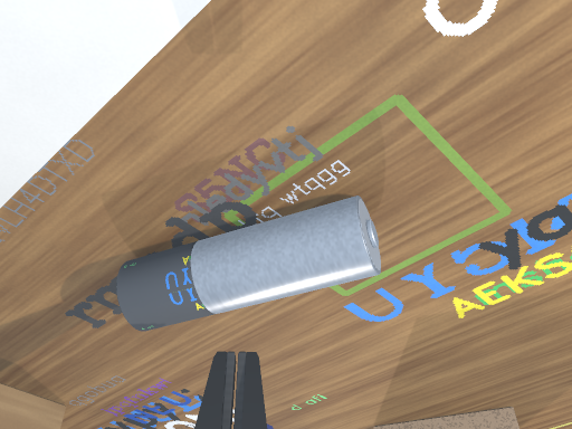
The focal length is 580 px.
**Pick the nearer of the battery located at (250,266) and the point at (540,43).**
It's the point at (540,43).

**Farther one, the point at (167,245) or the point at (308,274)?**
The point at (167,245) is the more distant one.

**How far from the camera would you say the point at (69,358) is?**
The camera is 21.5 cm from the point at (69,358).

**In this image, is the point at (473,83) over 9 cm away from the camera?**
yes

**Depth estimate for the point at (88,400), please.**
About 24.1 cm from the camera.

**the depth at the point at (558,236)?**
Estimated at 16.5 cm.

